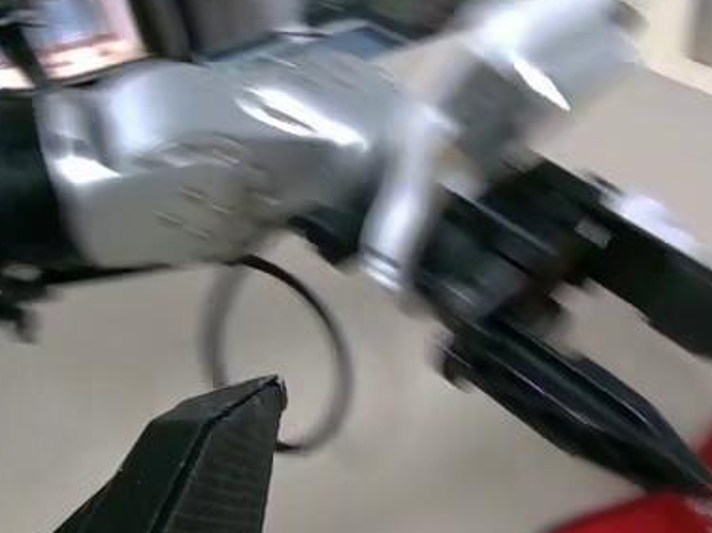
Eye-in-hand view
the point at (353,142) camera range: 25.2 cm
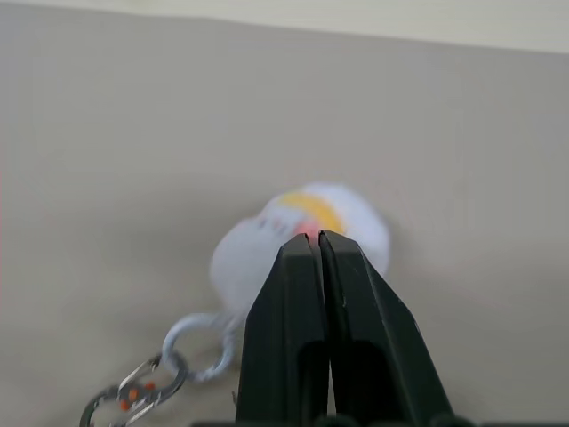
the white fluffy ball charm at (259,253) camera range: 11.1 cm
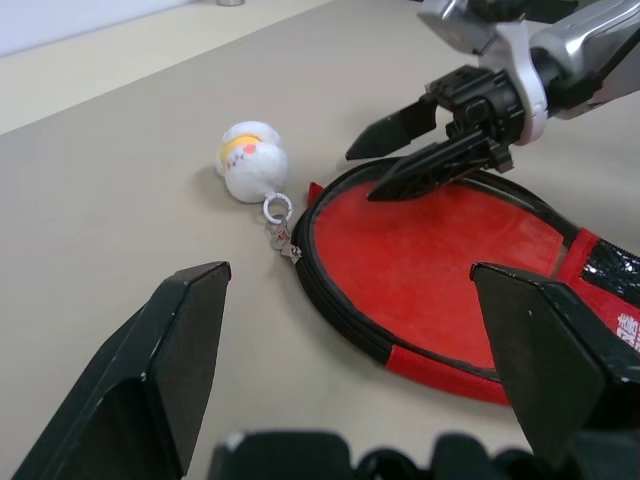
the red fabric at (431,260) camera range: 25.2 cm
